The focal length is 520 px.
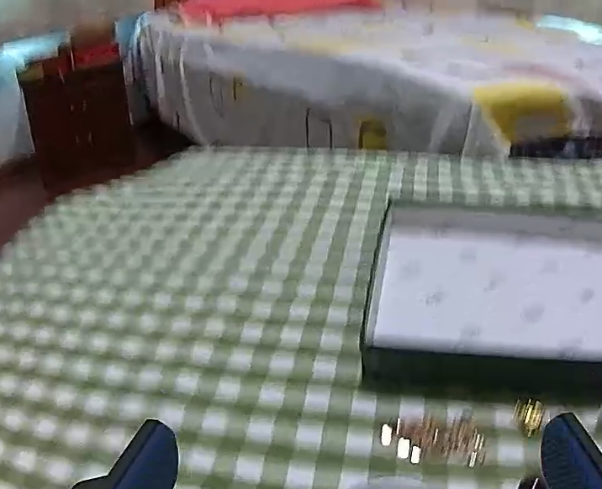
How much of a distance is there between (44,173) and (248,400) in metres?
2.09

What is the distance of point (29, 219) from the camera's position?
5.854 feet

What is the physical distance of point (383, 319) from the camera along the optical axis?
37.2 centimetres

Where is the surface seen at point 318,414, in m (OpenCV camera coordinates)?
(0.009, 0.102, 0.299)

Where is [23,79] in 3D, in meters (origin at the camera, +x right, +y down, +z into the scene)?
(-1.160, -0.695, 1.836)

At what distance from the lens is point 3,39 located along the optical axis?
1.91m

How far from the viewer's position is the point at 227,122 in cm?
148.7

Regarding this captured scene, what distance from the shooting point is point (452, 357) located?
29.1 centimetres

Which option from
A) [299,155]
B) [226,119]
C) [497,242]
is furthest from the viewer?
[226,119]

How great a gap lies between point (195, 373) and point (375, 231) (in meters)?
0.23

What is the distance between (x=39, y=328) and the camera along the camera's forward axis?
15.38 inches

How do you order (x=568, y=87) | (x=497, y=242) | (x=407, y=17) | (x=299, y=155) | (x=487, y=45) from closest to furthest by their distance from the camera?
1. (x=497, y=242)
2. (x=299, y=155)
3. (x=568, y=87)
4. (x=487, y=45)
5. (x=407, y=17)

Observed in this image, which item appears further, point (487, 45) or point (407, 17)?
point (407, 17)

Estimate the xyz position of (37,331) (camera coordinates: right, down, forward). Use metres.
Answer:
(-0.222, 0.067, 0.386)

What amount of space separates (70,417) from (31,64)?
6.733 feet

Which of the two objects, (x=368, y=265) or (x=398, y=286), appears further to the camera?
(x=368, y=265)

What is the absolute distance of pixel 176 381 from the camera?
33.0 centimetres

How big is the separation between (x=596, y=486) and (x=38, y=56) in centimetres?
258.9

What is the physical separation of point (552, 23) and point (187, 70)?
1.50 m

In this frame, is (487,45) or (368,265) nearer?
(368,265)

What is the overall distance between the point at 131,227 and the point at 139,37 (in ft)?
6.54

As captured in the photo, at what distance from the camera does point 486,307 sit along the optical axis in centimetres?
37.5

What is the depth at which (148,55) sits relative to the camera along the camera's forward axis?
6.820 ft
